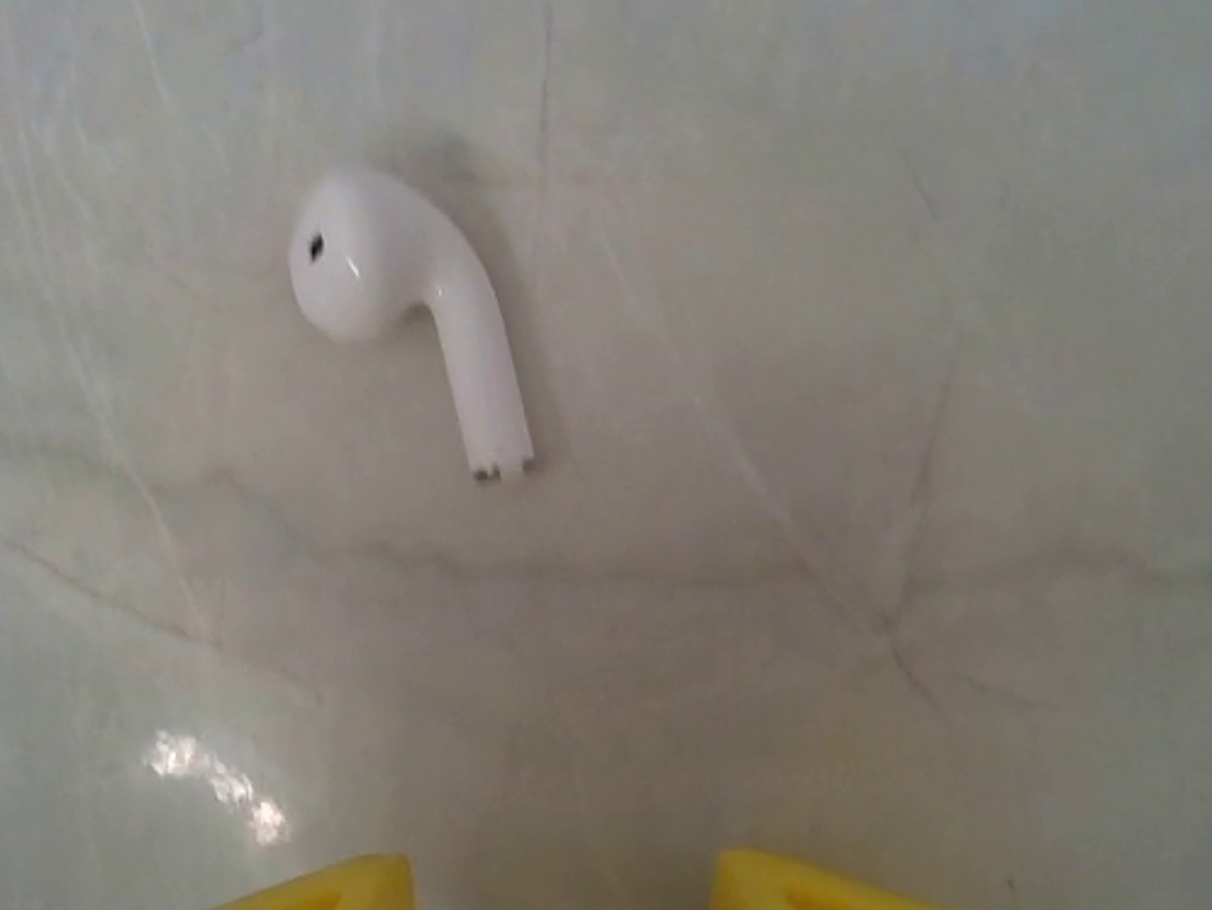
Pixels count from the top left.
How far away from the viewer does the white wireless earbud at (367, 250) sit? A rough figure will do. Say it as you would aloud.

Four inches.

